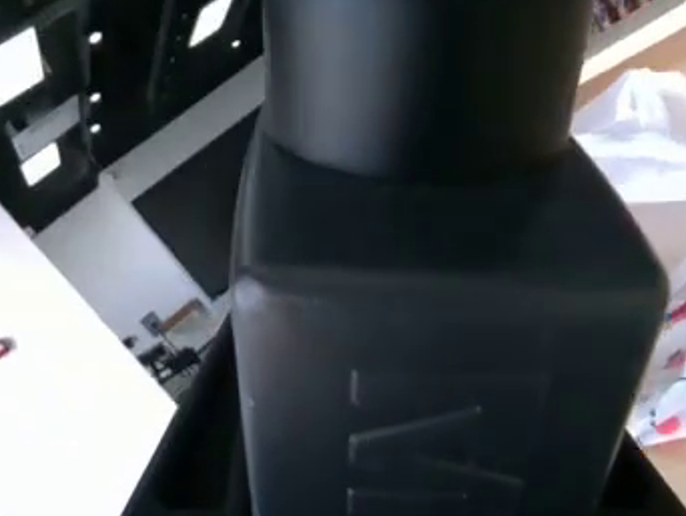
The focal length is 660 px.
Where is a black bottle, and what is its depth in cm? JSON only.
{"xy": [448, 278], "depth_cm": 5.4}
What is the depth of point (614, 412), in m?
0.06
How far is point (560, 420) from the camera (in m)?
0.06
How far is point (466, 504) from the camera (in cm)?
6.6
